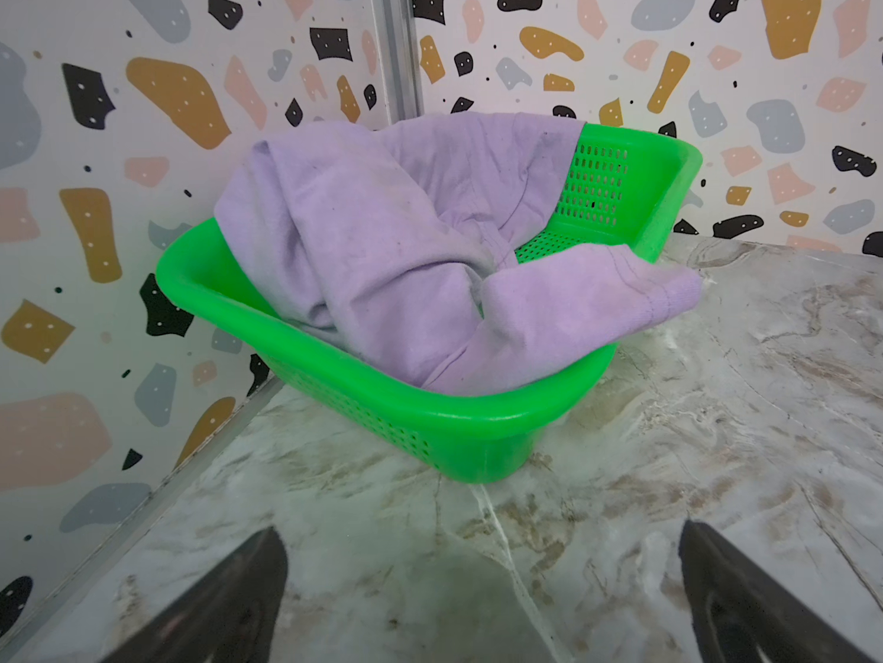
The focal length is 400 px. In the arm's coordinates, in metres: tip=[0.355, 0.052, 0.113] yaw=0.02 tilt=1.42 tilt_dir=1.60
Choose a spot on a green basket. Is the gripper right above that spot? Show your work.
Green basket: pixel (474, 437)
Going straight down, the gripper lands: below the picture
Gap right in the picture ~ -0.003 m
Gap up in the picture ~ 0.044 m
Picture right, in the arm's axes = (cos(yaw), sin(yaw)) = (cos(0.02), sin(0.02)) = (1.000, 0.020)
Picture up, in the arm's axes = (-sin(yaw), cos(yaw)) = (-0.020, 1.000)
Move = gap right * picture right + gap up * picture up = -0.003 * (1.000, 0.020) + 0.044 * (-0.020, 1.000) = (-0.004, 0.044) m
Target = tip + move = (0.355, 0.052) + (-0.004, 0.044) = (0.351, 0.096) m
Distance to move = sqrt((-0.004)**2 + 0.044**2) = 0.044 m
Lined up (within 0.02 m)? 0.044 >= 0.02, so no
